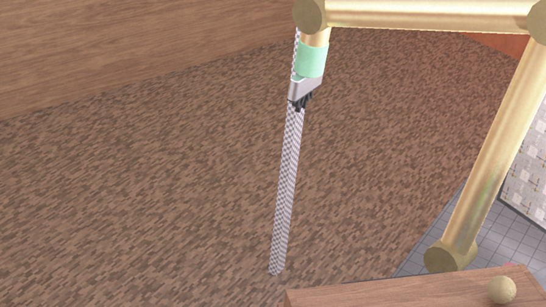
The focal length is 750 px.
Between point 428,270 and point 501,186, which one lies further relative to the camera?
point 501,186

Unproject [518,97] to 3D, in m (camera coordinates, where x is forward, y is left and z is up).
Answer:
(1.329, -0.434, 0.100)

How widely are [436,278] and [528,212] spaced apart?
770 mm

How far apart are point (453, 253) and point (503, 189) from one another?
0.359 m

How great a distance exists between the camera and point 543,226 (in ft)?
5.769

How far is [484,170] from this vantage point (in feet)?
4.695

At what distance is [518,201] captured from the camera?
5.905 feet

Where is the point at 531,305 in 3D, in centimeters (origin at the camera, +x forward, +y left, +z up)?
(107.9, -37.0, -21.8)

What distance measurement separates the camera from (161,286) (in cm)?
279.1

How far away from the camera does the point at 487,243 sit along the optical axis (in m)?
1.879

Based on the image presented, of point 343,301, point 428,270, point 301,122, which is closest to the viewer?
point 343,301

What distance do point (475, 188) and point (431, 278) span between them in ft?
1.322

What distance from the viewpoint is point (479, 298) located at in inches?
42.55

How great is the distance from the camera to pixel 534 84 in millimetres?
1305

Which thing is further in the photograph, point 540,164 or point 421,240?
point 421,240

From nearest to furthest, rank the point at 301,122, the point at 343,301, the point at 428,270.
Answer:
the point at 343,301 → the point at 428,270 → the point at 301,122

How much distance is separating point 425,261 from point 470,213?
0.167 metres

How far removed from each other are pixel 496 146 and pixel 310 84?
0.468 meters

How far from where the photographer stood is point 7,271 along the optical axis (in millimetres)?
2784

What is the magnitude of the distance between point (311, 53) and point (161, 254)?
1544mm

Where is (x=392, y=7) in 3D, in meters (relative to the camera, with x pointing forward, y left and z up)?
(1.440, -0.229, 0.280)

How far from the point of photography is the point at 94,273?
2.816 metres
